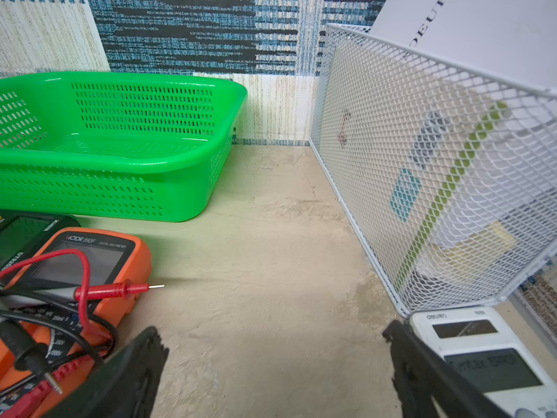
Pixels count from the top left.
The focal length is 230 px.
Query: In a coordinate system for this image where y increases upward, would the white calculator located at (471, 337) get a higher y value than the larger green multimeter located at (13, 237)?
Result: no
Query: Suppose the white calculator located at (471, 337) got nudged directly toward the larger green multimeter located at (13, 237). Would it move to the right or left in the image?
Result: left
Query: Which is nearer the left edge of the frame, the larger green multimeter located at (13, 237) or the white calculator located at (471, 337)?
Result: the larger green multimeter
